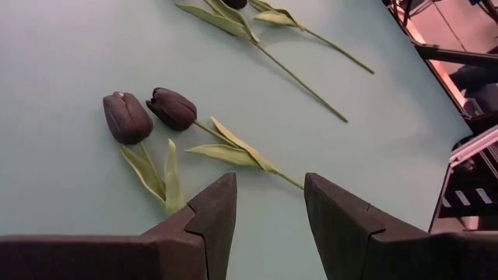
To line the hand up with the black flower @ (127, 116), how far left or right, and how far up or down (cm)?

11.2 to the left / 0.5 up

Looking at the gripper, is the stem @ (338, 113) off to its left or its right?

right

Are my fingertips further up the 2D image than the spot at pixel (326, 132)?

no

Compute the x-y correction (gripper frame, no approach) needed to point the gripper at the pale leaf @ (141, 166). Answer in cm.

10.6 to the left / 4.0 down

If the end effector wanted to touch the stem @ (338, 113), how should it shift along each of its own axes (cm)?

12.1 to the right / 3.5 down / 27.7 forward

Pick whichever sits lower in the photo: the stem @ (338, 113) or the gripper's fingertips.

the gripper's fingertips

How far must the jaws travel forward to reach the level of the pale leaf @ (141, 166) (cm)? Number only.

10.2

